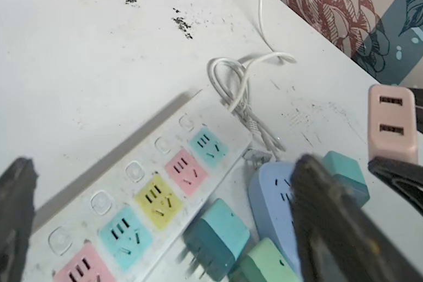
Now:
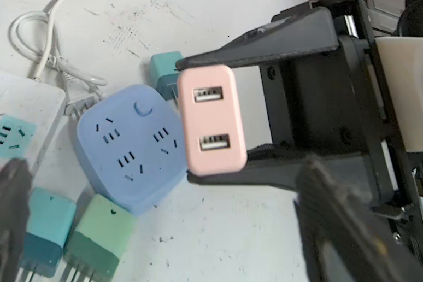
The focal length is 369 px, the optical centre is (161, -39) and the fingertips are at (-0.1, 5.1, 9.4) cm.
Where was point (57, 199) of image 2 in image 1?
[236, 218]
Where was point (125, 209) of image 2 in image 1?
[291, 268]
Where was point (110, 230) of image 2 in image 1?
[277, 276]
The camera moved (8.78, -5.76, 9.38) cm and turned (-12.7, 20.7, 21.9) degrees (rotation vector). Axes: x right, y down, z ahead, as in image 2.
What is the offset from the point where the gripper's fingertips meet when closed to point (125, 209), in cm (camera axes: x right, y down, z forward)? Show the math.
In image 1: (291, 268)
Lens distortion: small
With the camera's turn undone = (291, 268) rotated by (12.7, -20.7, -21.9) degrees = (217, 100)
Parallax in y = 100 − 209 = -109 px
Pixels from centre = 100 − (-39) = 139 px
Depth = (focal length × move down − pixels from centre × move ahead) / parallax = (369 × (-5.76) − 139 × 9.38) / (-109) = (-2125.44 − 1303.82) / (-109) = -3429.26 / (-109) = 31.5 cm
Right of the camera ≈ -3.1 cm
Down from the camera ≈ 19.8 cm
Offset = (right, down, depth) − fingertips = (-3.1, 19.8, 31.5) − (-0.1, 5.1, 9.4) = (-3.0, 14.7, 22.1) cm
Between the fingers? no
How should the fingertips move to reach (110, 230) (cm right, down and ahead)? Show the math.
In image 1: (277, 276)
Lens distortion: small
With the camera's turn undone = (277, 276) rotated by (12.7, -20.7, -21.9) degrees = (210, 111)
Parallax in y = 111 − 230 = -119 px
Pixels from centre = 111 − (-39) = 150 px
Depth = (focal length × move down − pixels from centre × move ahead) / parallax = (369 × (-5.76) − 150 × 9.38) / (-119) = (-2125.44 − 1407) / (-119) = -3532.44 / (-119) = 29.7 cm
Right of the camera ≈ -4.1 cm
Down from the camera ≈ 20.2 cm
Offset = (right, down, depth) − fingertips = (-4.1, 20.2, 29.7) − (-0.1, 5.1, 9.4) = (-4.0, 15.1, 20.3) cm
Between the fingers? no
